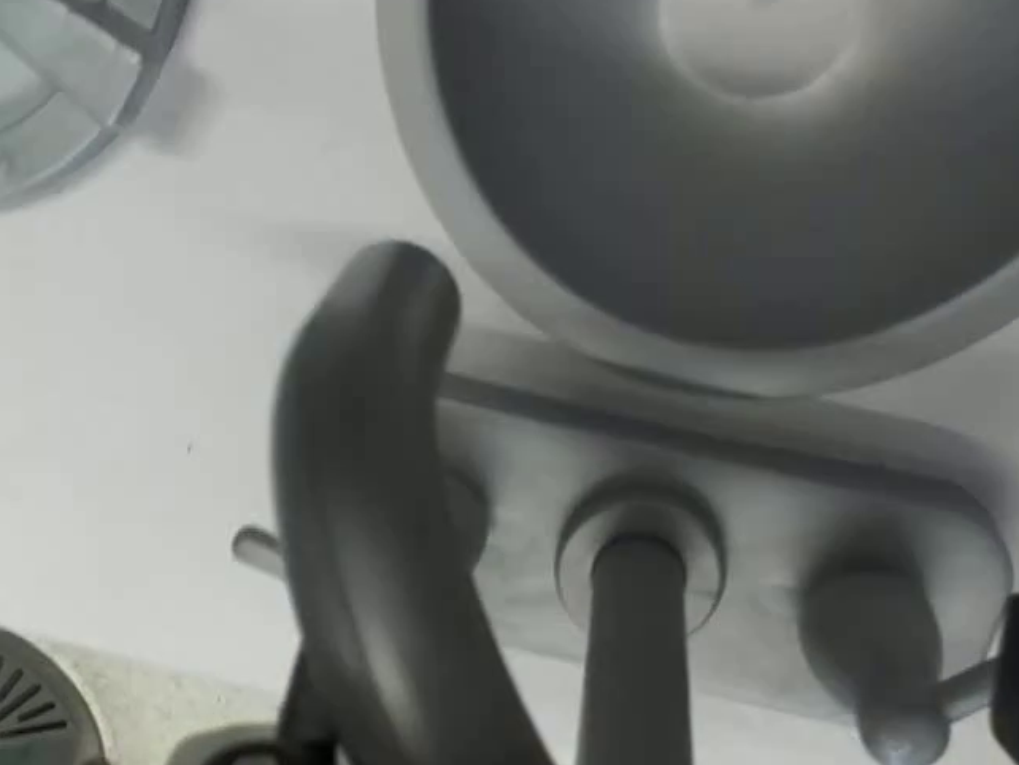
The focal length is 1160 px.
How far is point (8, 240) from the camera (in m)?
0.299
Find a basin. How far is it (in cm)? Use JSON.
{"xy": [813, 370], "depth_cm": 26.7}
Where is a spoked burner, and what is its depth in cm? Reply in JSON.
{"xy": [45, 34], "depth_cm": 26.1}
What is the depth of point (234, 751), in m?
0.116
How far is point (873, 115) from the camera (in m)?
0.253
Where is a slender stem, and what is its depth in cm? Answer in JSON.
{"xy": [640, 707], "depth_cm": 21.0}
